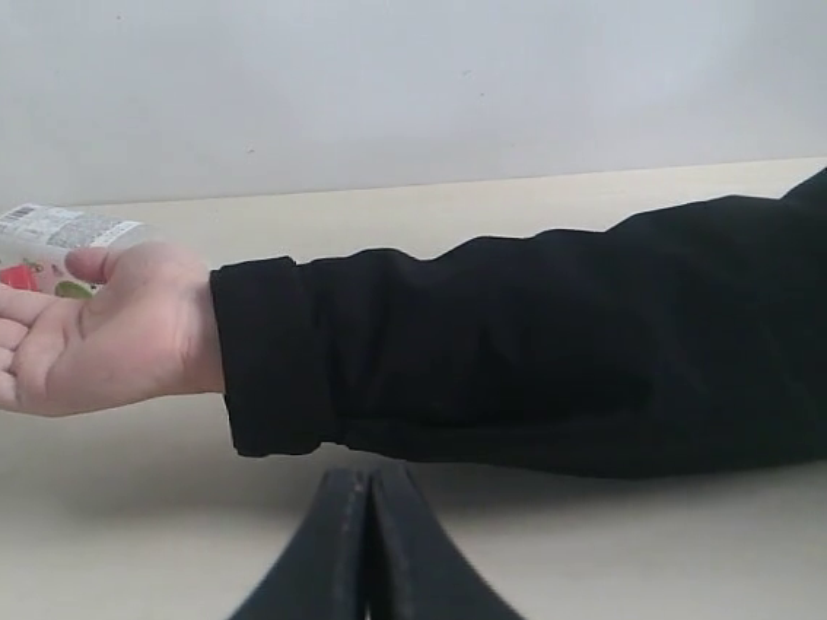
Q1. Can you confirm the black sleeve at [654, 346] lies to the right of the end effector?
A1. yes

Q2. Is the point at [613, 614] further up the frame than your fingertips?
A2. no

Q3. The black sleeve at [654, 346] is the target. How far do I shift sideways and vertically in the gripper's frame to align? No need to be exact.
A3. right 11 cm, down 3 cm

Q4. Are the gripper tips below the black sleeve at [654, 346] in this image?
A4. yes

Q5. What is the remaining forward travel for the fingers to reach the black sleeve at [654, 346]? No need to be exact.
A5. 15 cm

